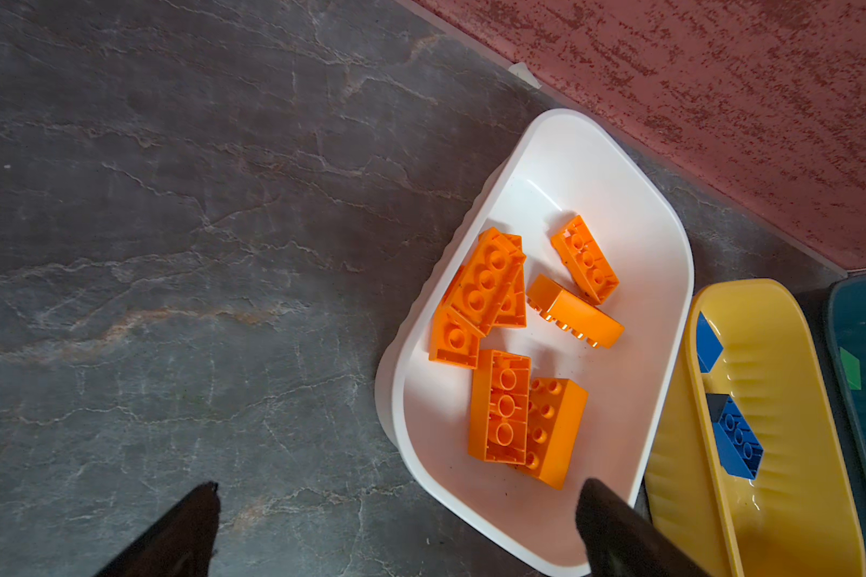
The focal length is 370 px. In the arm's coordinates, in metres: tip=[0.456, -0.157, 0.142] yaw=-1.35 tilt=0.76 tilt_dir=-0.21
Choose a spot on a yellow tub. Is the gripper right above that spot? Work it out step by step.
Yellow tub: at (771, 531)
Where the gripper would land: (311, 435)
Error right in the picture ≈ 0.412 m
Error up in the picture ≈ -0.099 m
Picture right, in the arm's axes = (cos(yaw), sin(yaw)) = (cos(-1.35), sin(-1.35)) = (0.219, -0.976)
Picture up, in the arm's axes = (-sin(yaw), cos(yaw)) = (0.976, 0.219)
Move = error right × picture right + error up × picture up = 0.412 × (0.219, -0.976) + (-0.099) × (0.976, 0.219) = (-0.006, -0.424) m
Target = tip + move = (0.456, -0.157) + (-0.006, -0.424) = (0.450, -0.581) m
Distance to move = √((-0.006)² + (-0.424)²) = 0.424 m
Lined up (within 0.02 m)? 0.424 ≥ 0.02, so no
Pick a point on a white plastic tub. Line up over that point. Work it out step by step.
White plastic tub: at (569, 173)
Where the gripper would land: (311, 435)
Error right in the picture ≈ 0.180 m
Error up in the picture ≈ 0.172 m
Picture right, in the arm's axes = (cos(yaw), sin(yaw)) = (cos(-1.35), sin(-1.35)) = (0.219, -0.976)
Picture up, in the arm's axes = (-sin(yaw), cos(yaw)) = (0.976, 0.219)
Move = error right × picture right + error up × picture up = 0.180 × (0.219, -0.976) + 0.172 × (0.976, 0.219) = (0.207, -0.138) m
Target = tip + move = (0.456, -0.157) + (0.207, -0.138) = (0.663, -0.295) m
Distance to move = √(0.207² + (-0.138)²) = 0.249 m
Lined up before the move (within 0.02 m)? 0.249 ≥ 0.02, so no
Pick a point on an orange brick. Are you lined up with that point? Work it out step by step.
Orange brick: at (580, 252)
Where the gripper would land: (311, 435)
Error right in the picture ≈ 0.209 m
Error up in the picture ≈ 0.123 m
Picture right, in the arm's axes = (cos(yaw), sin(yaw)) = (cos(-1.35), sin(-1.35)) = (0.219, -0.976)
Picture up, in the arm's axes = (-sin(yaw), cos(yaw)) = (0.976, 0.219)
Move = error right × picture right + error up × picture up = 0.209 × (0.219, -0.976) + 0.123 × (0.976, 0.219) = (0.166, -0.177) m
Target = tip + move = (0.456, -0.157) + (0.166, -0.177) = (0.622, -0.334) m
Distance to move = √(0.166² + (-0.177)²) = 0.243 m
Lined up (within 0.02 m)? 0.243 ≥ 0.02, so no
